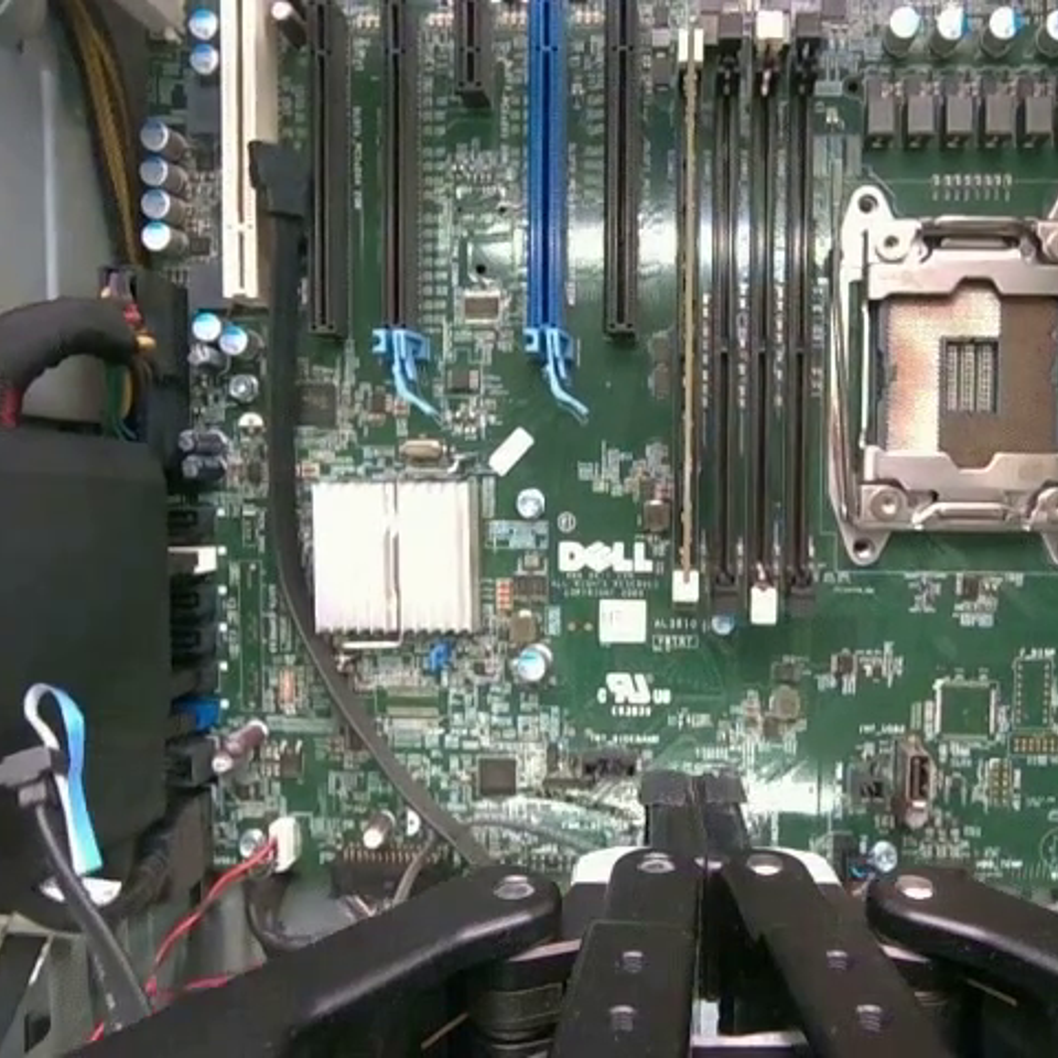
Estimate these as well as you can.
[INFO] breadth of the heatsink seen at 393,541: 4.6 centimeters
